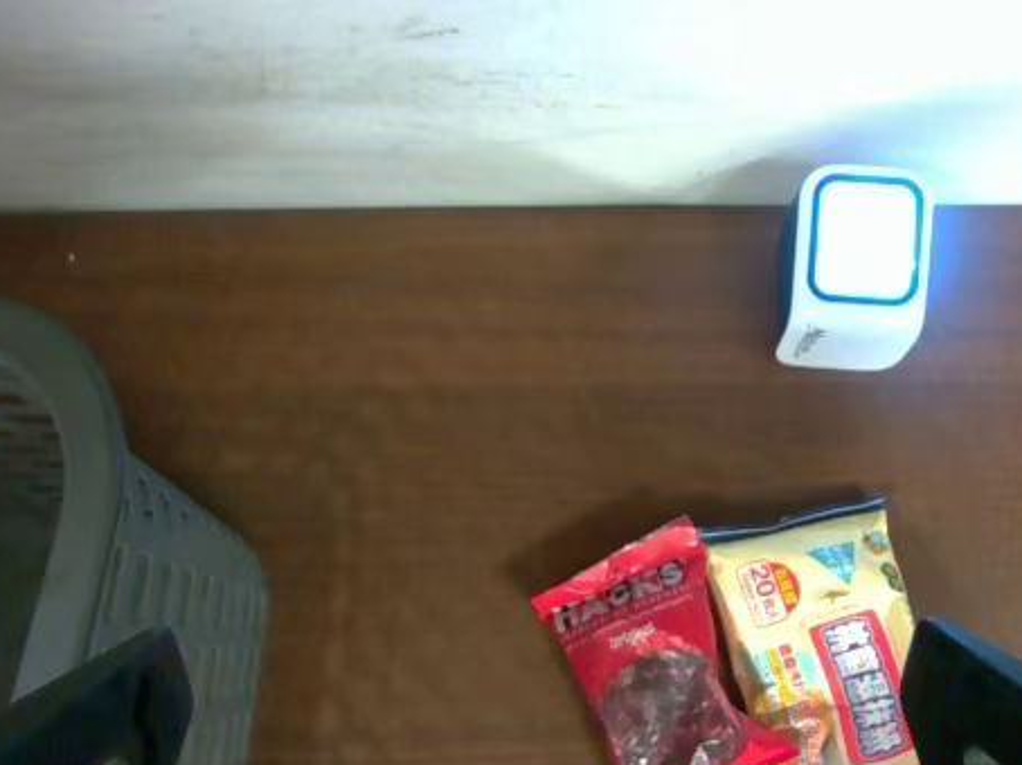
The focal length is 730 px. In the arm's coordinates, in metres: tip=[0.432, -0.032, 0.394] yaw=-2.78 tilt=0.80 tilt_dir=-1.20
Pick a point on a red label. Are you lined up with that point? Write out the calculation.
Red label: pixel (852, 642)
Going straight down, the gripper lands at: (550, 670)
Offset right in the picture ≈ 0.186 m
Offset up in the picture ≈ 0.018 m
Picture right, in the arm's axes = (cos(yaw), sin(yaw)) = (cos(-2.78), sin(-2.78)) = (-0.935, -0.354)
Picture up, in the arm's axes = (-sin(yaw), cos(yaw)) = (0.354, -0.935)
Move = offset right × picture right + offset up × picture up = 0.186 × (-0.935, -0.354) + 0.018 × (0.354, -0.935) = (-0.168, -0.083) m
Target = tip + move = (0.432, -0.032) + (-0.168, -0.083) = (0.264, -0.115) m
Distance to move = √((-0.168)² + (-0.083)²) = 0.187 m
Lined up (within 0.02 m)? 0.187 ≥ 0.02, so no
